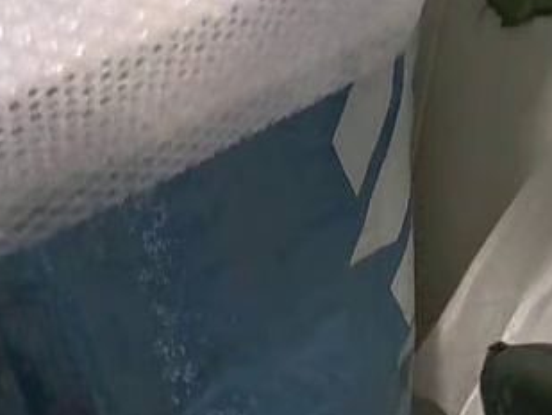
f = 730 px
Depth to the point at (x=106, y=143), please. approximately 0.285 m
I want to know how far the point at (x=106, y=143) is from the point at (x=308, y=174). approximately 0.148 m
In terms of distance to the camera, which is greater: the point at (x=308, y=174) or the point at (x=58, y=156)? the point at (x=308, y=174)
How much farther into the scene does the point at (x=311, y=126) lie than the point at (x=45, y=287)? approximately 0.091 m
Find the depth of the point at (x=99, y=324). approximately 0.331 m
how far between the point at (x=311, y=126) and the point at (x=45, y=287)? approximately 0.167 m
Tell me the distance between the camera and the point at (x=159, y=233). approximately 0.343 m
